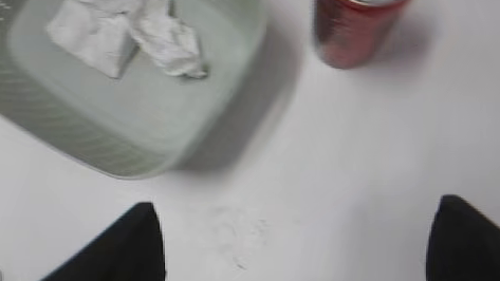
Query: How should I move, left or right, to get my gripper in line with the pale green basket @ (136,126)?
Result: Left.
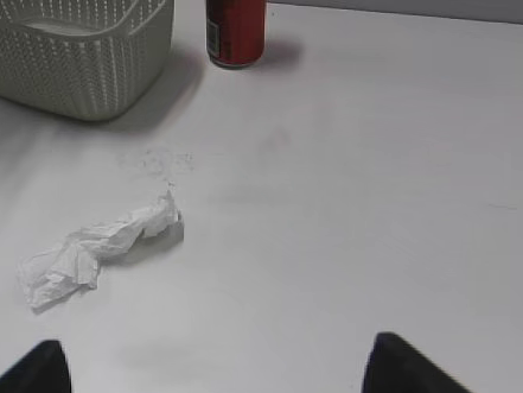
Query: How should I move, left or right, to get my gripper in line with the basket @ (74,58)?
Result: Left.
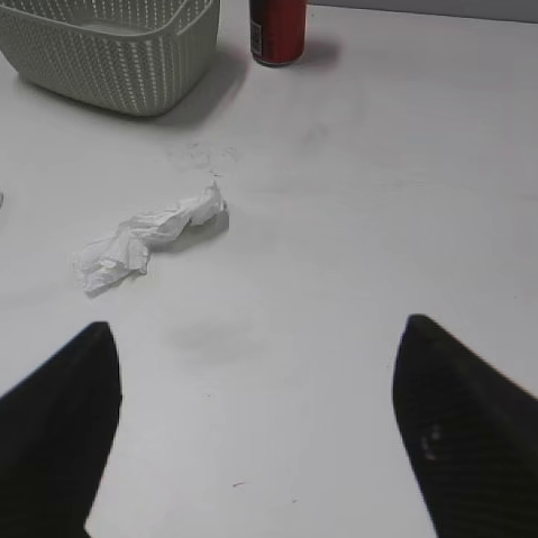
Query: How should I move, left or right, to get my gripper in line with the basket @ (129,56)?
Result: Left.
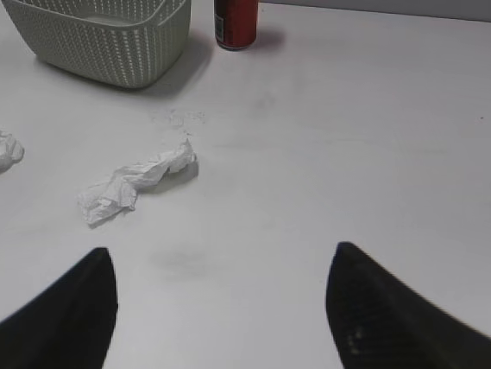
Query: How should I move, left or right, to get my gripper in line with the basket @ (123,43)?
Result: Left.
